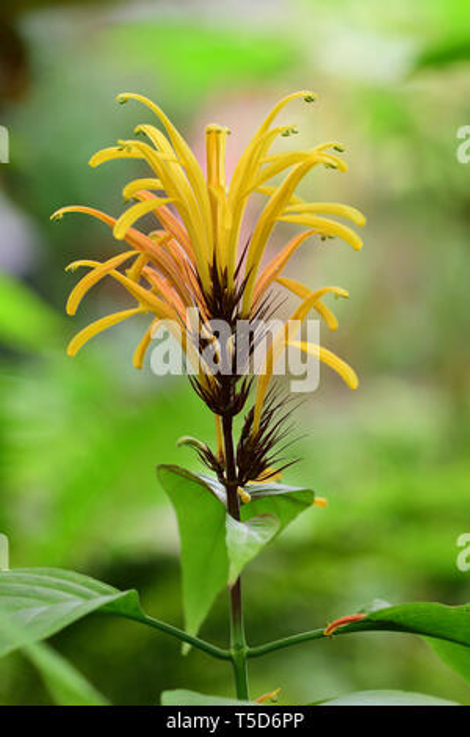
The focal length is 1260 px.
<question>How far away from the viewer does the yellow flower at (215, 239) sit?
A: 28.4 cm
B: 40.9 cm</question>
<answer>B</answer>
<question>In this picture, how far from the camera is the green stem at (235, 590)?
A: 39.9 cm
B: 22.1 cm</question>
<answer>A</answer>
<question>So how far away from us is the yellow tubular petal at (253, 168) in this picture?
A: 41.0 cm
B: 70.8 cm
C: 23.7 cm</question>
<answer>A</answer>
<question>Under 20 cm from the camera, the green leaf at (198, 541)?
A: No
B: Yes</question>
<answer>A</answer>
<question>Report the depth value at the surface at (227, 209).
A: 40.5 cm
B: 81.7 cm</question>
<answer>A</answer>
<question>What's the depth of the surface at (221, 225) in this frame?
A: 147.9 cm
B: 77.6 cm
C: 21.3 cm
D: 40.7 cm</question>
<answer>D</answer>
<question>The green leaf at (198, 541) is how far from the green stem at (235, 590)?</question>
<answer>1.9 cm</answer>
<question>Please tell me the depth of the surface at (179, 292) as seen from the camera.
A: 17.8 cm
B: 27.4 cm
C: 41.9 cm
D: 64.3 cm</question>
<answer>C</answer>
